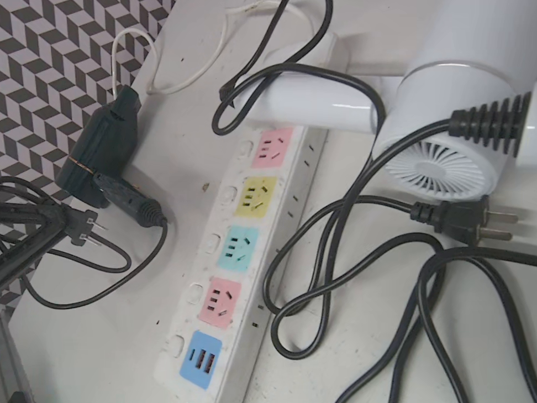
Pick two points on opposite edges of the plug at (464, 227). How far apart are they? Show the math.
Real size ≈ 2.3 cm
Endpoints: (462, 201), (466, 243)
Apparent size = √((466 - 462)² + (243 - 201)²) = 42 px
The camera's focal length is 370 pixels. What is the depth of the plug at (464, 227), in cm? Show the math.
Distance = focal length × real size / apparent size = 370 × 2.3 / 42 = 20.3 cm
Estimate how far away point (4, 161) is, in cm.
59.0
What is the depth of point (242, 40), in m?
0.428
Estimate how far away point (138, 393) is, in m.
0.334
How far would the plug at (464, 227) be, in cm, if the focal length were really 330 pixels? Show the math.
Distance = focal length × real size / apparent size = 330 × 2.3 / 42 = 18.1 cm
